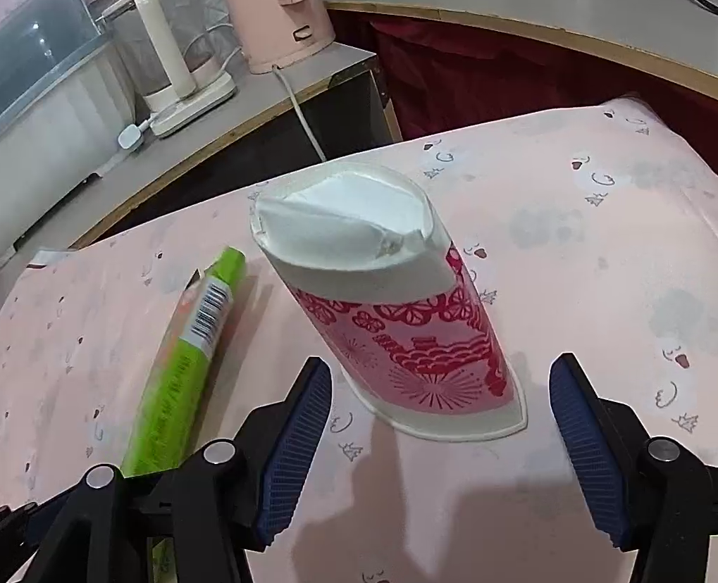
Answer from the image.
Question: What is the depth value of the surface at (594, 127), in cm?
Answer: about 21.8 centimeters

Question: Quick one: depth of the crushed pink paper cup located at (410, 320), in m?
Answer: about 0.100 meters

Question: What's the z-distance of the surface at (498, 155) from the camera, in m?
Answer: about 0.227 meters

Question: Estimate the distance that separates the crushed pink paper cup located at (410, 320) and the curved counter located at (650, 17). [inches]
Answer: about 13.6 inches

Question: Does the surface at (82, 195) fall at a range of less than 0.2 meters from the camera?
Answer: no

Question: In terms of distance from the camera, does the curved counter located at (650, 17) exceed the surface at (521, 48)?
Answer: no

